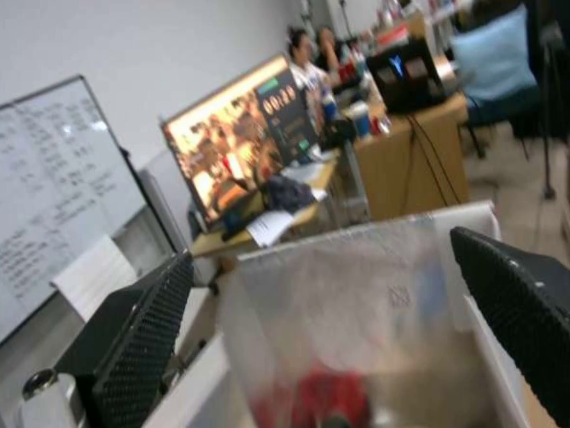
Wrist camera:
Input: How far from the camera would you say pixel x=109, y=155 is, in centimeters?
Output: about 240.2 centimeters
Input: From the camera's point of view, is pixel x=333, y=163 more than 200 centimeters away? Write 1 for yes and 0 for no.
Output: 0
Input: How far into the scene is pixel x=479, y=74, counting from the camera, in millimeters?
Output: about 2101 millimeters
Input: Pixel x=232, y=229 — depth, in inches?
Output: about 55.4 inches
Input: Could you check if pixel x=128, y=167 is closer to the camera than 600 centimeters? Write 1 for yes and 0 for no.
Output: 1
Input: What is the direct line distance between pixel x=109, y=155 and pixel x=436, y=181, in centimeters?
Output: about 227.4 centimeters
